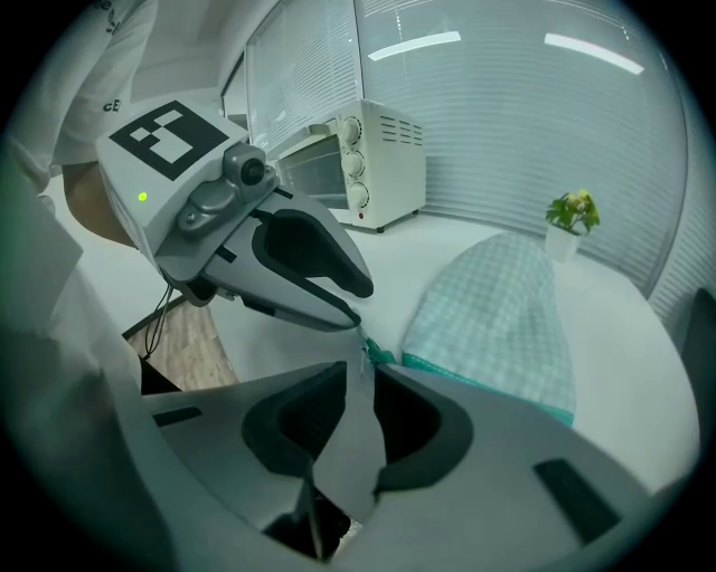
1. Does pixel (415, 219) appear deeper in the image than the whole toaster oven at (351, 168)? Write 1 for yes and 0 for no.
1
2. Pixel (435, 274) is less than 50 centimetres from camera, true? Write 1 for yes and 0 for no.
1
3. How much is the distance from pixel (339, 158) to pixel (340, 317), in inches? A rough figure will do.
Approx. 12 inches
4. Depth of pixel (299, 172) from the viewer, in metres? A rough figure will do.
Approx. 0.38 metres
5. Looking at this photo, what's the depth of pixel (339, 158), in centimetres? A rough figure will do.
Approx. 28 centimetres
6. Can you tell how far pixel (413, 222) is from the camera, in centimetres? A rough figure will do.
Approx. 44 centimetres
